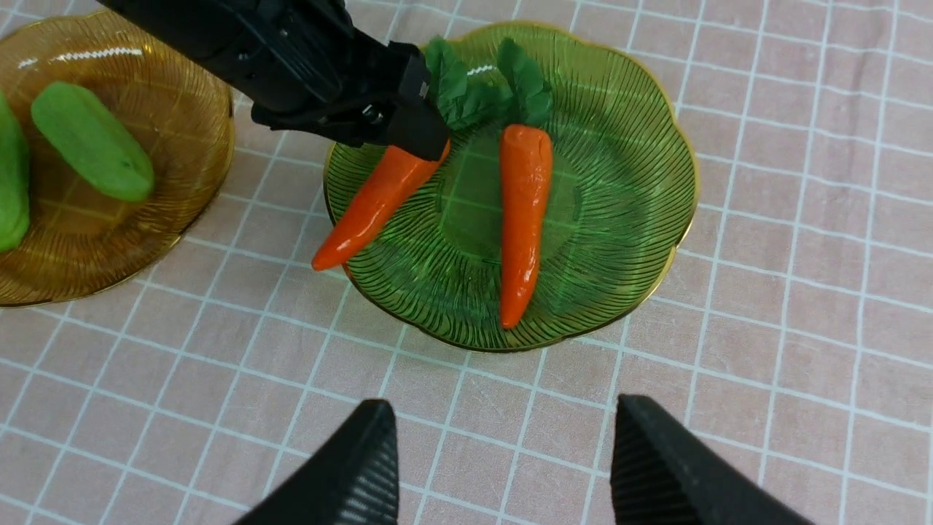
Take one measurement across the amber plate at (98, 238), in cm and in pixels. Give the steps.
Real span ~ 16.0 cm
Opposite edges: (32, 158), (231, 158)
Span in pixels = 231 - 32 = 199 px
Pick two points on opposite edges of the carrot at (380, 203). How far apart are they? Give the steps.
Real span ~ 2.6 cm
Opposite edges: (361, 187), (392, 214)
Span in pixels = sqrt((392 - 361)**2 + (214 - 187)**2) = 41 px
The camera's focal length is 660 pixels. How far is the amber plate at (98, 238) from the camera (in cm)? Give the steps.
Distance = focal length * real span / span in pixels = 660 * 16.0 / 199 = 53.1 cm
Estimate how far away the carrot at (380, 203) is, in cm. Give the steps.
Distance = focal length * real span / span in pixels = 660 * 2.6 / 41 = 41.9 cm
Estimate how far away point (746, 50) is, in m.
0.516
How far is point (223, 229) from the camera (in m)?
0.492
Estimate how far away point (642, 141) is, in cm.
47.2
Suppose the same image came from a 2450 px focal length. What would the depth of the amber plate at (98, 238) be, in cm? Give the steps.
Distance = focal length * real span / span in pixels = 2450 * 16.0 / 199 = 197.0 cm
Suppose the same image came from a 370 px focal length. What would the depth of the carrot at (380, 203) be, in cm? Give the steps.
Distance = focal length * real span / span in pixels = 370 * 2.6 / 41 = 23.5 cm
